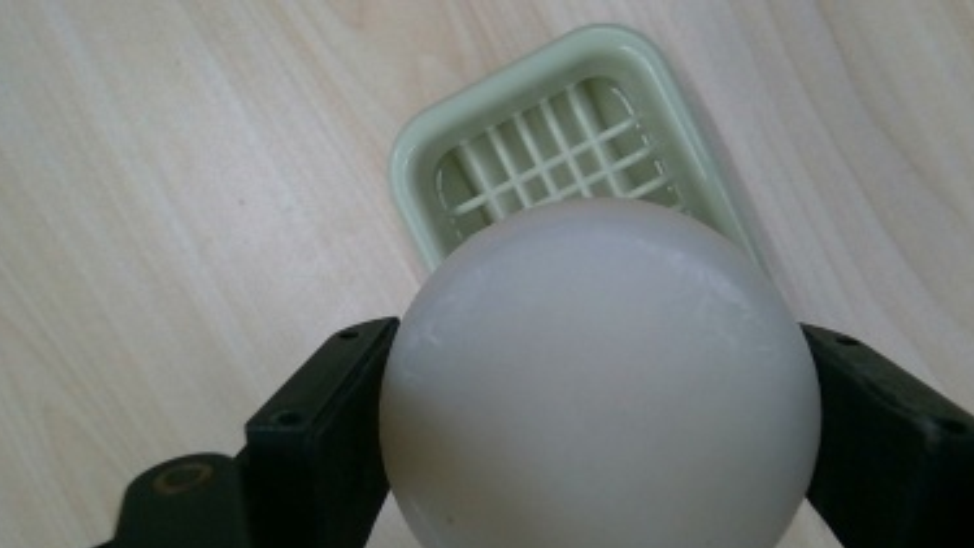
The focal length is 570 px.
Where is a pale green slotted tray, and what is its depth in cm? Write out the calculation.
Pixel: (572, 125)
Edges: (395, 149), (704, 144)
Apparent span = sqrt((704 - 395)**2 + (149 - 144)**2) = 309 px
Actual span ~ 8.6 cm
Depth = focal length * actual span / apparent span = 570 * 8.6 / 309 = 15.9 cm
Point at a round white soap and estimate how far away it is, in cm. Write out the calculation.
Pixel: (598, 406)
Edges: (382, 418), (816, 404)
Apparent span = sqrt((816 - 382)**2 + (418 - 404)**2) = 434 px
Actual span ~ 6.2 cm
Depth = focal length * actual span / apparent span = 570 * 6.2 / 434 = 8.1 cm
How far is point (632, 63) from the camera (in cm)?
15.3
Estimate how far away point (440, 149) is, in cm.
16.7
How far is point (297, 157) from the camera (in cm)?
19.1
